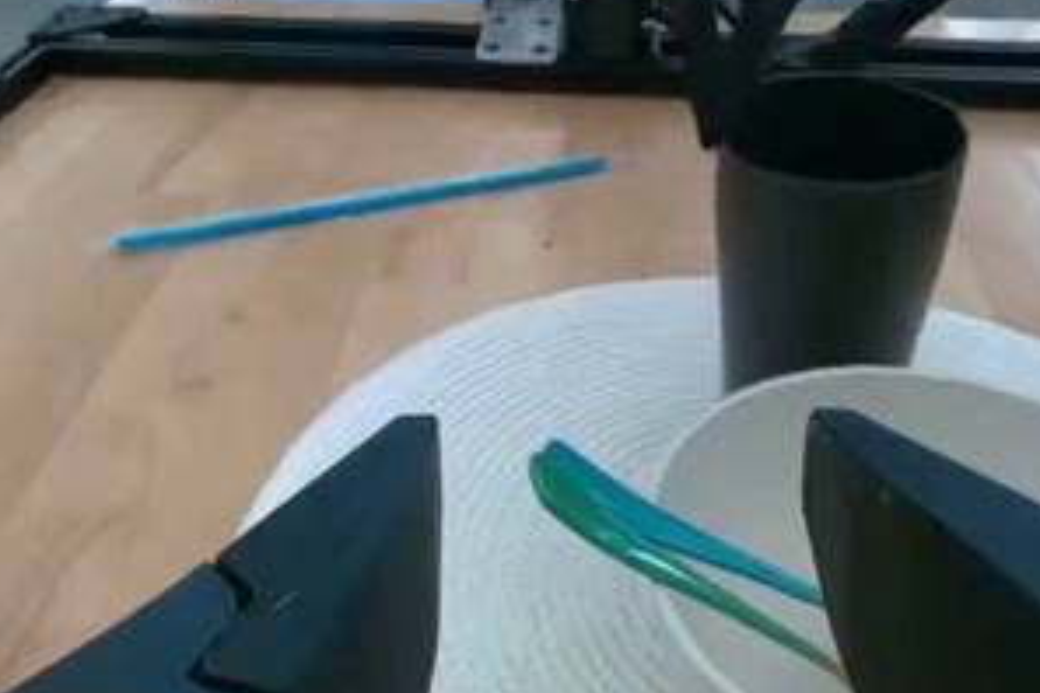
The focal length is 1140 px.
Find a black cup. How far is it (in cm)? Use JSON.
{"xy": [845, 148], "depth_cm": 38.5}
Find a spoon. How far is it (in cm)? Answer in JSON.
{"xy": [565, 502], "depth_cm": 25.7}
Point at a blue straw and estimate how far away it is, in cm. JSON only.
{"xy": [386, 201], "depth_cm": 58.5}
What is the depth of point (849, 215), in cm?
32.9
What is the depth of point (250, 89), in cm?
71.9
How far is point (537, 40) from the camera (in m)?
0.739
